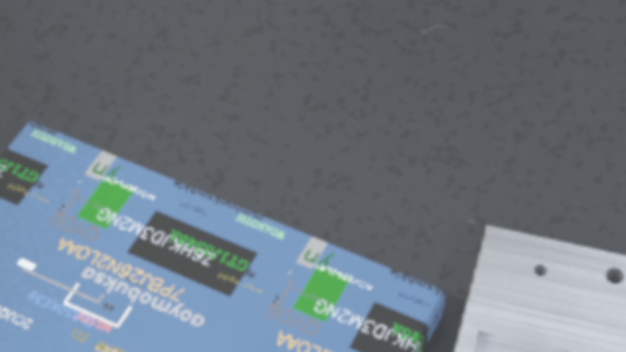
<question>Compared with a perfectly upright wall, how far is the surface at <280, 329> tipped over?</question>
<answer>90 deg.</answer>
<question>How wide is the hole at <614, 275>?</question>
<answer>0.6 centimetres.</answer>
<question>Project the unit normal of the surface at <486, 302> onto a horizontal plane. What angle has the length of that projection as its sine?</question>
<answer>0 deg.</answer>
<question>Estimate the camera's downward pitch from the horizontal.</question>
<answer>53 deg.</answer>
